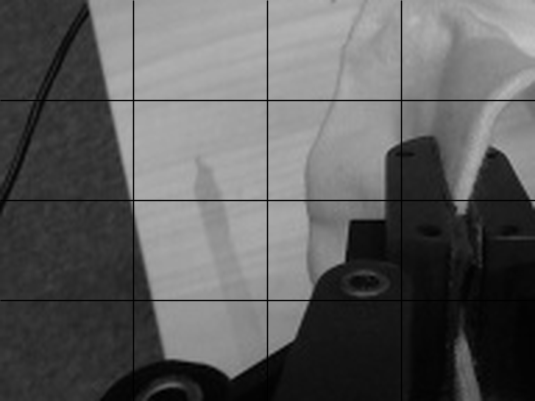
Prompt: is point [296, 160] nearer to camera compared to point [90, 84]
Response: yes

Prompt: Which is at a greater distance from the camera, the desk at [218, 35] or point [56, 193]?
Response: Point [56, 193] is the farther one.

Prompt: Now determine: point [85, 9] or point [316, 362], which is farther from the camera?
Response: Point [85, 9], I'd say.

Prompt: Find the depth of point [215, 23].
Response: Close to 11.1 inches.

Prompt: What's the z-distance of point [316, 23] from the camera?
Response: 10.8 inches.

